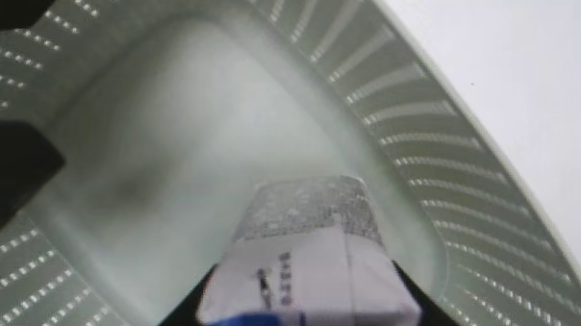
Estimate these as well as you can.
| fingertip-to-milk @ x=308, y=315 distance | 39 millimetres |
